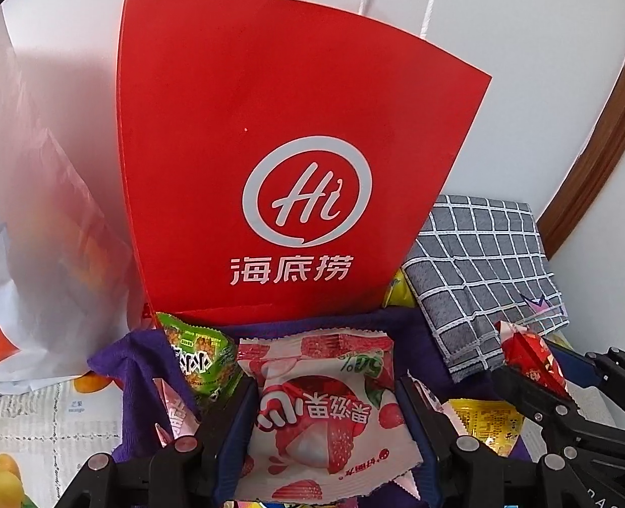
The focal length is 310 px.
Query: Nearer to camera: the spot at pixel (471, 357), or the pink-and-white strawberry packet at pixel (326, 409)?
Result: The pink-and-white strawberry packet at pixel (326, 409)
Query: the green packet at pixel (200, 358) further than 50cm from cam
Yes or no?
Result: No
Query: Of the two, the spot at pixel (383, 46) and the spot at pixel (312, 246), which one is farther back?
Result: The spot at pixel (312, 246)
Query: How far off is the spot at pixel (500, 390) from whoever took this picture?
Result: Around 13.3cm
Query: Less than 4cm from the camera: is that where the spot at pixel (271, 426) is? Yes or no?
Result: No
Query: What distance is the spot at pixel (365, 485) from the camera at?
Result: Around 7.1cm
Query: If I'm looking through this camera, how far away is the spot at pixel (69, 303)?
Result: Around 16.3cm
